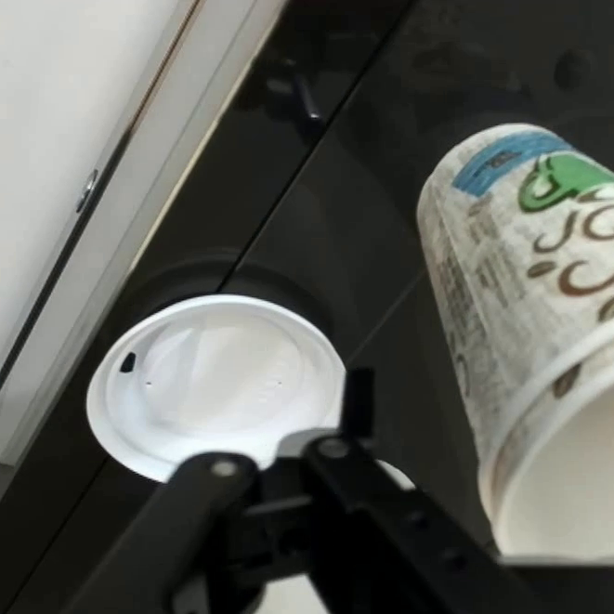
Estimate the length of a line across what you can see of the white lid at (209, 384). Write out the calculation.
Real span ≈ 9.2 cm
Opposite edges: (85, 402), (343, 366)
Apparent span = sqrt((343 - 85)^2 + (402 - 366)^2) = 260 px
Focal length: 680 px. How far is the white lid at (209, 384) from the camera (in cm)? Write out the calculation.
Depth = focal length * real span / apparent span = 680 * 9.2 / 260 = 24.1 cm
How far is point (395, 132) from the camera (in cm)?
21.7
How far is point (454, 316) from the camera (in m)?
0.183
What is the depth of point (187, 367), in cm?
25.4
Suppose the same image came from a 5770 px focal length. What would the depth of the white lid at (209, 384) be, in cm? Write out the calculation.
Depth = focal length * real span / apparent span = 5770 * 9.2 / 260 = 204.2 cm
